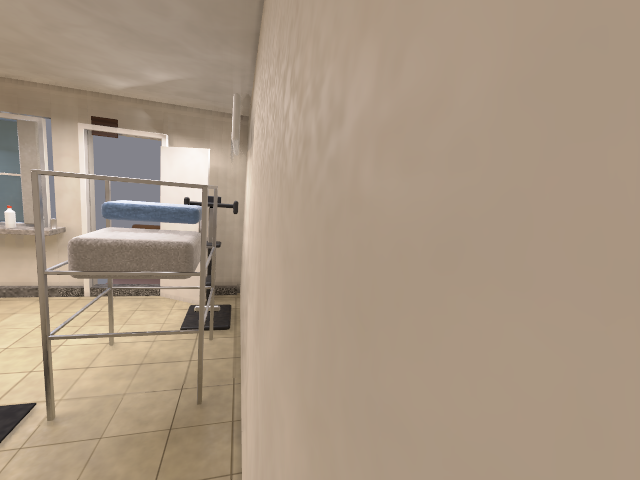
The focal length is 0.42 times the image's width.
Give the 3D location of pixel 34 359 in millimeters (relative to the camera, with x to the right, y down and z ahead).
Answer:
(-2608, 1092, 2610)

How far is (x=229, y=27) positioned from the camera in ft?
6.391

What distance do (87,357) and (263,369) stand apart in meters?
2.858

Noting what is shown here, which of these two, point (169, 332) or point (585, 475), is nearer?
point (585, 475)

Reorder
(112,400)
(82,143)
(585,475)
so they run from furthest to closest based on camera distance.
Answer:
(82,143) → (112,400) → (585,475)

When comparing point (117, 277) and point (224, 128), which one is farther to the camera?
point (224, 128)

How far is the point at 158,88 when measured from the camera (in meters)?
3.377

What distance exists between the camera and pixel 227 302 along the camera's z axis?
14.078 feet

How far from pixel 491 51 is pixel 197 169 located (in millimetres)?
4192

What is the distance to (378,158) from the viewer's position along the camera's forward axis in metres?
0.199

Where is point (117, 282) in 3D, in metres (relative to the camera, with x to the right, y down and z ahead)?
(-3.270, 0.686, 4.615)

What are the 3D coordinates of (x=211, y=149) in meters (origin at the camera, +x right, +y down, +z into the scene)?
(-1.609, -1.342, 4.237)

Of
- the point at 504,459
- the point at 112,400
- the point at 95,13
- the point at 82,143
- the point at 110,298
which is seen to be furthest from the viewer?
the point at 82,143

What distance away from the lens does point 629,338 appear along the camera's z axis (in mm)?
69

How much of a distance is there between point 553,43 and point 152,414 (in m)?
2.771

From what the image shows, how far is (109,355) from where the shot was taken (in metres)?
2.768

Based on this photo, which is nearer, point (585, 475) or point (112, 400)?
point (585, 475)

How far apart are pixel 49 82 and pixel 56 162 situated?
3.158 feet

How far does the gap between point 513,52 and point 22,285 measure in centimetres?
565.3

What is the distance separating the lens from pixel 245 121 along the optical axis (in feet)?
14.091

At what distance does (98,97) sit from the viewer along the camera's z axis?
148.31 inches

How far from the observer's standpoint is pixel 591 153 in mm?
78

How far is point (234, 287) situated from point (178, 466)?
2.948 metres
